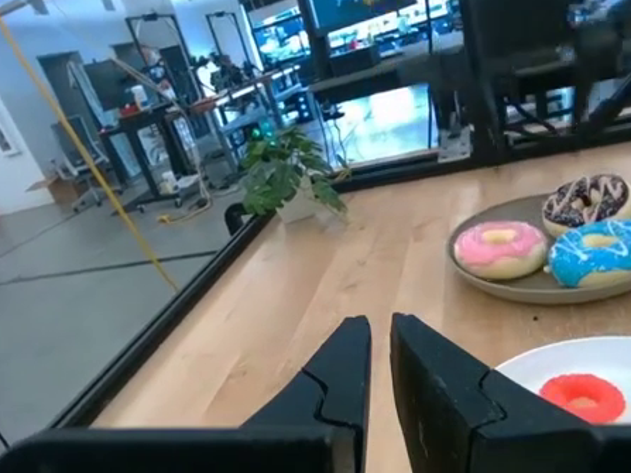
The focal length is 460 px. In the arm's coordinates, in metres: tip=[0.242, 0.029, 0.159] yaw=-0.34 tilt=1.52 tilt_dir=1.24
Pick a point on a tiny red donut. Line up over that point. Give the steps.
Tiny red donut: pixel (580, 394)
Where the gripper would land: below the image
Error right in the image ≈ 0.099 m
Error up in the image ≈ 0.119 m
Image right, in the arm's axes = (cos(yaw), sin(yaw)) = (cos(-0.34), sin(-0.34)) = (0.943, -0.333)
Image up, in the arm's axes = (-sin(yaw), cos(yaw)) = (0.333, 0.943)
Move = error right * image right + error up * image up = 0.099 * (0.943, -0.333) + 0.119 * (0.333, 0.943) = (0.133, 0.079) m
Goal = tip + move = (0.242, 0.029) + (0.133, 0.079) = (0.375, 0.108) m
Distance to move = sqrt(0.133^2 + 0.079^2) = 0.155 m
Lined up before moving (within 0.02 m)? 0.155 >= 0.02, so no
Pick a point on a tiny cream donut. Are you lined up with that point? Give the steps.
Tiny cream donut: pixel (500, 247)
Where the gripper would land: below the image
Error right in the image ≈ 0.111 m
Error up in the image ≈ 0.290 m
Image right, in the arm's axes = (cos(yaw), sin(yaw)) = (cos(-0.34), sin(-0.34)) = (0.943, -0.333)
Image up, in the arm's axes = (-sin(yaw), cos(yaw)) = (0.333, 0.943)
Move = error right * image right + error up * image up = 0.111 * (0.943, -0.333) + 0.290 * (0.333, 0.943) = (0.201, 0.237) m
Goal = tip + move = (0.242, 0.029) + (0.201, 0.237) = (0.443, 0.266) m
Distance to move = sqrt(0.201^2 + 0.237^2) = 0.311 m
Lined up (within 0.02 m)? 0.311 >= 0.02, so no
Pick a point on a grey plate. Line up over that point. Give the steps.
Grey plate: pixel (537, 290)
Where the gripper would land: below the image
Error right in the image ≈ 0.127 m
Error up in the image ≈ 0.253 m
Image right, in the arm's axes = (cos(yaw), sin(yaw)) = (cos(-0.34), sin(-0.34)) = (0.943, -0.333)
Image up, in the arm's axes = (-sin(yaw), cos(yaw)) = (0.333, 0.943)
Move = error right * image right + error up * image up = 0.127 * (0.943, -0.333) + 0.253 * (0.333, 0.943) = (0.204, 0.196) m
Goal = tip + move = (0.242, 0.029) + (0.204, 0.196) = (0.446, 0.225) m
Distance to move = sqrt(0.204^2 + 0.196^2) = 0.283 m
Lined up before moving (within 0.02 m)? 0.283 >= 0.02, so no
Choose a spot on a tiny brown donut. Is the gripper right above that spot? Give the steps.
Tiny brown donut: pixel (597, 198)
Where the gripper would land: below the image
Error right in the image ≈ 0.223 m
Error up in the image ≈ 0.336 m
Image right, in the arm's axes = (cos(yaw), sin(yaw)) = (cos(-0.34), sin(-0.34)) = (0.943, -0.333)
Image up, in the arm's axes = (-sin(yaw), cos(yaw)) = (0.333, 0.943)
Move = error right * image right + error up * image up = 0.223 * (0.943, -0.333) + 0.336 * (0.333, 0.943) = (0.322, 0.243) m
Goal = tip + move = (0.242, 0.029) + (0.322, 0.243) = (0.564, 0.272) m
Distance to move = sqrt(0.322^2 + 0.243^2) = 0.403 m
Lined up (within 0.02 m)? 0.403 >= 0.02, so no
